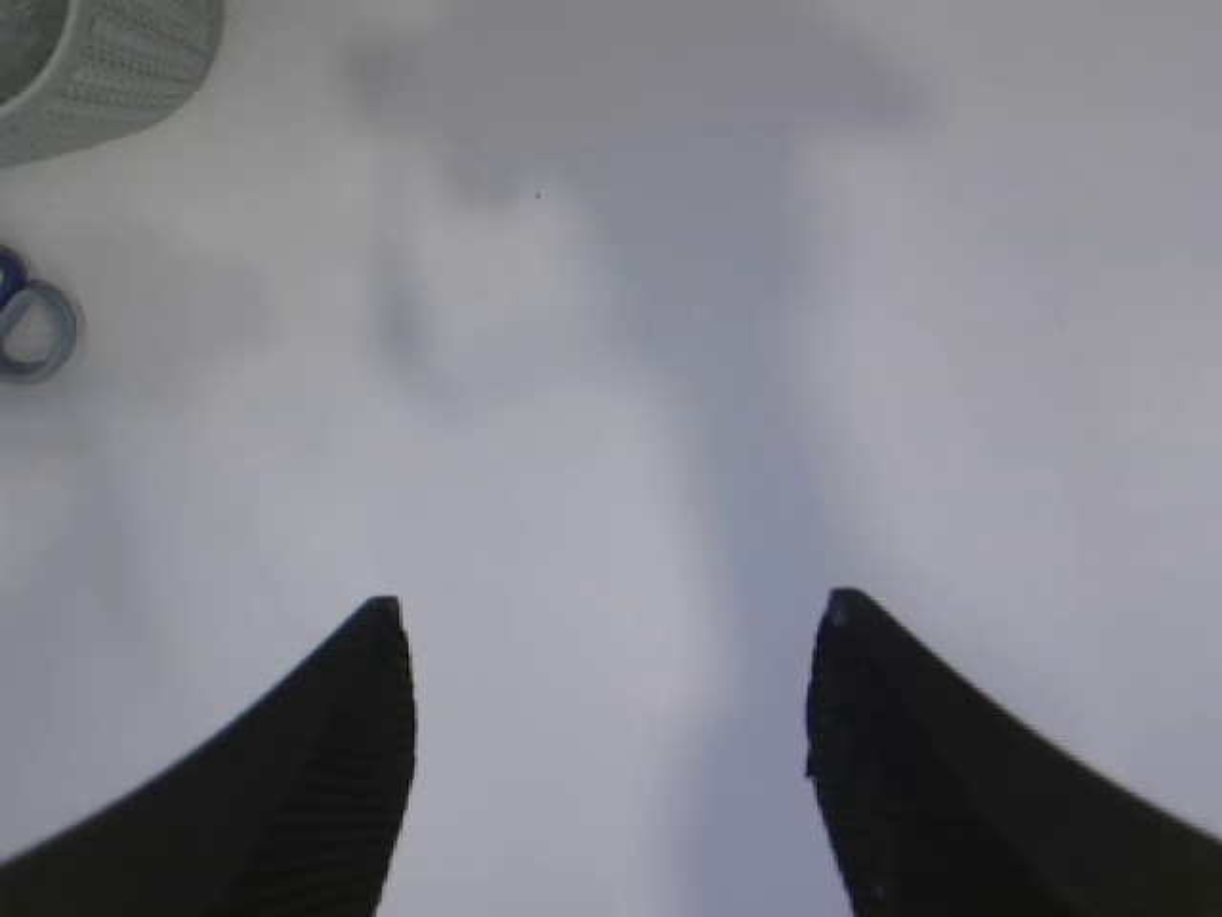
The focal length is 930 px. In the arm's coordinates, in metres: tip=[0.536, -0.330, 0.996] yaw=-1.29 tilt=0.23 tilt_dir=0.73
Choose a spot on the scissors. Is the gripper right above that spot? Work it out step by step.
Scissors: at (23, 297)
Where the gripper would land: (653, 370)
Error right in the picture ~ -0.210 m
Error up in the picture ~ 0.022 m
Picture right, in the arm's axes = (cos(yaw), sin(yaw)) = (cos(-1.29), sin(-1.29)) = (0.277, -0.961)
Picture up, in the arm's axes = (-sin(yaw), cos(yaw)) = (0.961, 0.277)
Move = error right * picture right + error up * picture up = -0.210 * (0.277, -0.961) + 0.022 * (0.961, 0.277) = (-0.037, 0.208) m
Target = tip + move = (0.536, -0.330) + (-0.037, 0.208) = (0.499, -0.122) m
Length of the move = sqrt((-0.037)**2 + 0.208**2) = 0.211 m
Lined up (within 0.02 m)? 0.211 >= 0.02, so no
